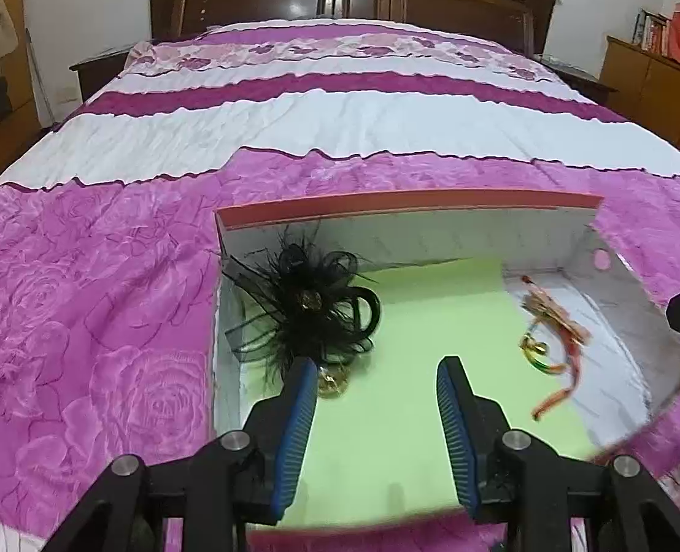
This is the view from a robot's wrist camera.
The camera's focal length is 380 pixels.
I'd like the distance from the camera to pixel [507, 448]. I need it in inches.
2.7
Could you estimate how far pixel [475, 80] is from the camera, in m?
0.824
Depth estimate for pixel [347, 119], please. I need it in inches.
20.5
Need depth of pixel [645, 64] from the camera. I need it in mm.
1251
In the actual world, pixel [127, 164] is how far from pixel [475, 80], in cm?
81.6
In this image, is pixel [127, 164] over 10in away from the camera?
yep
